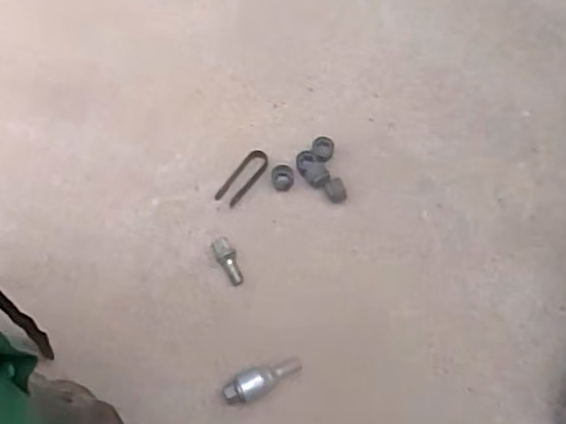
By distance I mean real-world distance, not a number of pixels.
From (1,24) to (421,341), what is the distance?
686 mm

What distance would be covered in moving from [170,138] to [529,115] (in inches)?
17.06

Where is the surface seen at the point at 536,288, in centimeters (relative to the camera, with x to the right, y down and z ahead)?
(26.1, 7.9, 60.8)

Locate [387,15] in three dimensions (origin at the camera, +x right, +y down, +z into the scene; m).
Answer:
(0.142, -0.268, 0.781)

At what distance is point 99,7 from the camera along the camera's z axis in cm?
80.9

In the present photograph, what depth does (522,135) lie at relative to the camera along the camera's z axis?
688mm

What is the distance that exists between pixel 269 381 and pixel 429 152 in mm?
320

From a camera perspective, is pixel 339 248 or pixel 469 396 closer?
pixel 469 396

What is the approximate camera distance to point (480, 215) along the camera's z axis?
25.46 inches

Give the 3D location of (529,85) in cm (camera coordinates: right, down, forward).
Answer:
(30.7, -15.7, 72.0)

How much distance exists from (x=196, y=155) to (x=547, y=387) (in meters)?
0.442

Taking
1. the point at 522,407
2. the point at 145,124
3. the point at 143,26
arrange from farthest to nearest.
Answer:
the point at 143,26 > the point at 145,124 > the point at 522,407

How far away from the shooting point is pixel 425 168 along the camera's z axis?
26.73 inches

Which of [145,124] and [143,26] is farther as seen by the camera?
[143,26]

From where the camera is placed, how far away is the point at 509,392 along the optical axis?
0.572 metres

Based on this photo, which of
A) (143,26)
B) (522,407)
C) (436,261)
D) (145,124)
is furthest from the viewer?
(143,26)

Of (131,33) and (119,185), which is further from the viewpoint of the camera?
(131,33)

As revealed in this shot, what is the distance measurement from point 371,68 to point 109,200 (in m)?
0.359

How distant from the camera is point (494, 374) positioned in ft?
1.895

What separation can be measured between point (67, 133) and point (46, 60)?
118 millimetres

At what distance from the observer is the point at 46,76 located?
0.743 metres

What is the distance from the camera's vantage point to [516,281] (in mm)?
614

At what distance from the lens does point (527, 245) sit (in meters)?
0.633
